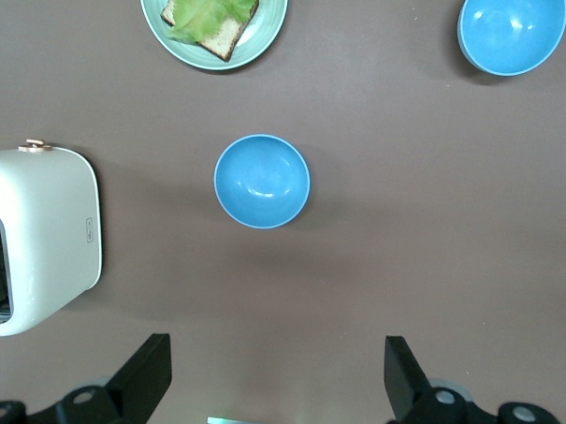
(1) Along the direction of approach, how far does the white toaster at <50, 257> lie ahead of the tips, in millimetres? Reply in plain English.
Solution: For the fingertips to be even with the white toaster at <50, 257>, the arm must advance 296 mm.
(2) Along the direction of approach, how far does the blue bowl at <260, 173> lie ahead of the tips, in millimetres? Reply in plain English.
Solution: For the fingertips to be even with the blue bowl at <260, 173>, the arm must advance 400 mm.
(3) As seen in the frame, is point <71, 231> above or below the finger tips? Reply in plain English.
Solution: In the frame, point <71, 231> is above the finger tips.
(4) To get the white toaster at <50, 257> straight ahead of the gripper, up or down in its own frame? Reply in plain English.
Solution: In gripper coordinates, the vertical direction toward the white toaster at <50, 257> is down.
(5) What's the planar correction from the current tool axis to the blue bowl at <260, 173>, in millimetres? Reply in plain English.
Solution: You point straight at the blue bowl at <260, 173> after moving 54 mm to the left and 77 mm up.
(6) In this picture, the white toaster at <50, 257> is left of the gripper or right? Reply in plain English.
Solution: For alignment with the white toaster at <50, 257>, the direction of travel is left.
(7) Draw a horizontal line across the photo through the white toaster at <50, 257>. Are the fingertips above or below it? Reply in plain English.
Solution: The fingertips appear below the white toaster at <50, 257> in the photo.
